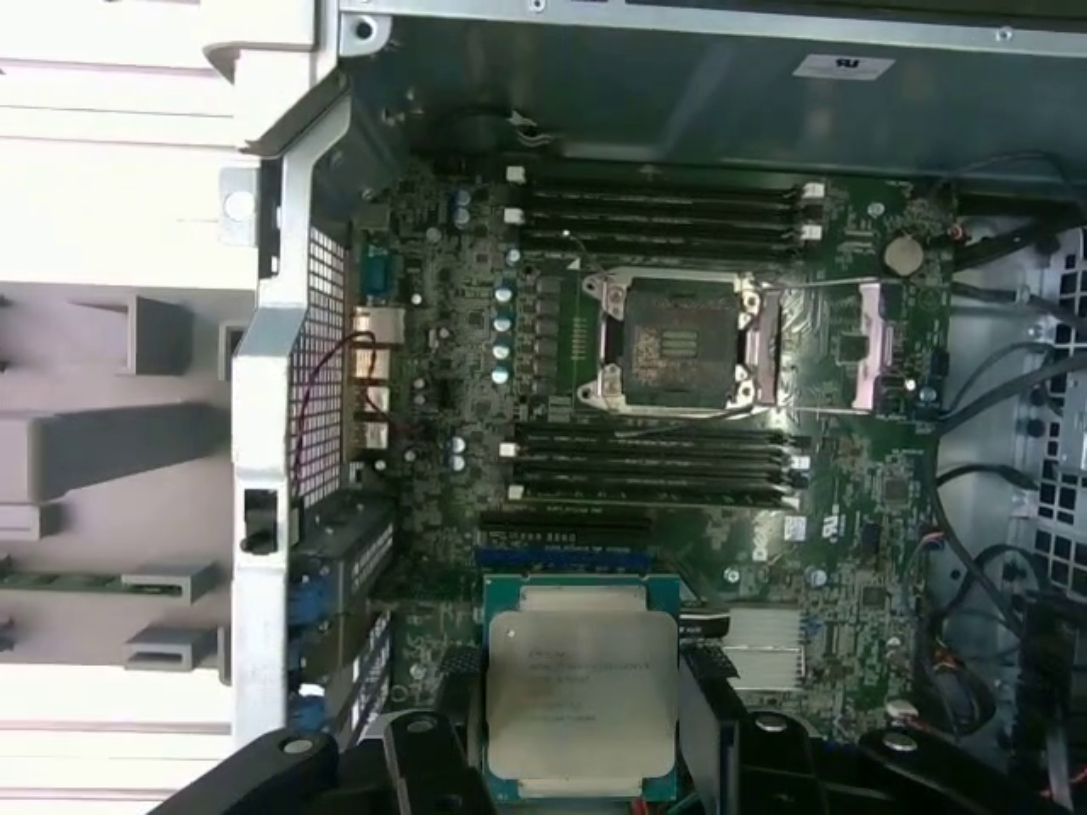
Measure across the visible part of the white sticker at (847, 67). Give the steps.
Real size ≈ 3.0 cm
Endpoints: (801, 65), (886, 70)
Size in the image = √((886 − 801)² + (70 − 65)²) = 85 px
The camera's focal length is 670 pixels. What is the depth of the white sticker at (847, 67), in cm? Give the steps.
Distance from the camera = focal length × real size / size in the image = 670 × 3.0 / 85 = 23.6 cm
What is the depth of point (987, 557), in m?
0.349
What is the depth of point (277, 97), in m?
0.195
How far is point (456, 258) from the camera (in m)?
0.345
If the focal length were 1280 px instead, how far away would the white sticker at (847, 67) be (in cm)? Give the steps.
Distance from the camera = focal length × real size / size in the image = 1280 × 3.0 / 85 = 45.2 cm
